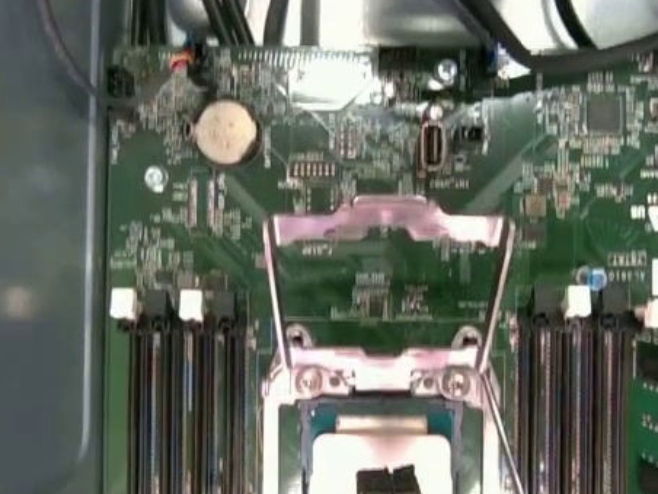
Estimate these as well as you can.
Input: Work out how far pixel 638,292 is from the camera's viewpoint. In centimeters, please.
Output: 18.2
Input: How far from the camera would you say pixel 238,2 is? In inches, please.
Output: 8.0
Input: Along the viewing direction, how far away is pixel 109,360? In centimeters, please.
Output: 18.9
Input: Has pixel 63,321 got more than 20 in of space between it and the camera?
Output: no
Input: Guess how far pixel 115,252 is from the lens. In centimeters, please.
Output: 19.2
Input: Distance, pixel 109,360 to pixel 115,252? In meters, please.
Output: 0.035
